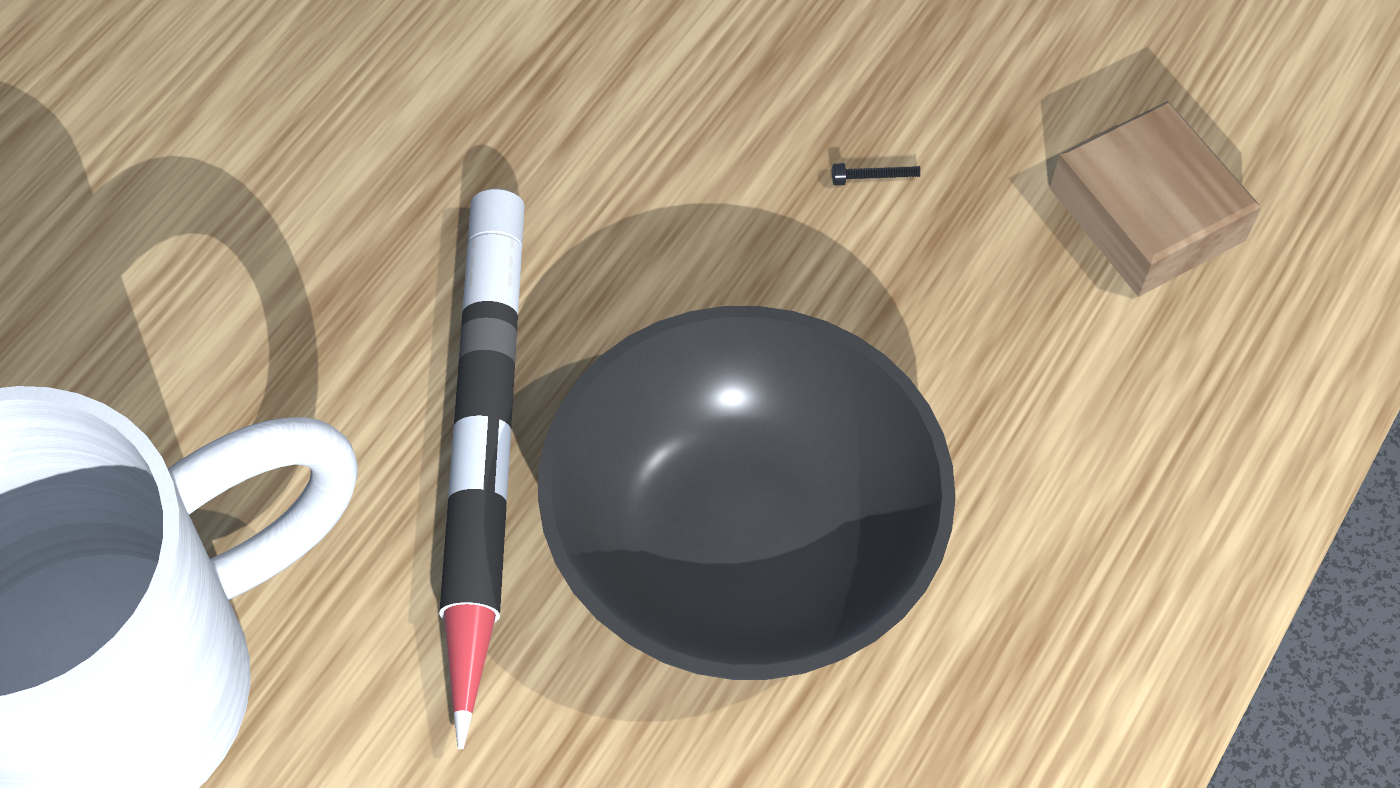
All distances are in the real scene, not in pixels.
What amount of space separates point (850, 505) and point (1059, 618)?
5.4 cm

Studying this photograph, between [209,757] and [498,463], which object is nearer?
[209,757]

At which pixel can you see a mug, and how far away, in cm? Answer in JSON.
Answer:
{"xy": [101, 571], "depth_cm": 45.2}

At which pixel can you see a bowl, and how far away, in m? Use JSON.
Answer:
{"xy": [746, 492], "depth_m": 0.465}

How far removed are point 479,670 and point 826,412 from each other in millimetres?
101

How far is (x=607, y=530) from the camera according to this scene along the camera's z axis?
1.489 feet

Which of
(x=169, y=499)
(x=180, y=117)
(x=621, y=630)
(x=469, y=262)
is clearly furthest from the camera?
(x=180, y=117)

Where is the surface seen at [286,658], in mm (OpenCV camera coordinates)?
(-93, 60, 447)

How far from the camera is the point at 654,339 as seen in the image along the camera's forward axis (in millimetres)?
457

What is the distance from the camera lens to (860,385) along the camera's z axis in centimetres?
46.0

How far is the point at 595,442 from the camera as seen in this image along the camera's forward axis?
456 mm

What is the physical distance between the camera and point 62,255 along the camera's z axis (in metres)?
0.499

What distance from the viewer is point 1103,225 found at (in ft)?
1.629

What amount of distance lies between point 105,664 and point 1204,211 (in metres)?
0.282

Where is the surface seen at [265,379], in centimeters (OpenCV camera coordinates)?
(-10.6, -0.4, 48.2)

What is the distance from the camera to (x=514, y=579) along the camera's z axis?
1.500 feet

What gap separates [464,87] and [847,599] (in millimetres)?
179

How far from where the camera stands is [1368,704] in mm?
1111

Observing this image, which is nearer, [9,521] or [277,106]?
[9,521]
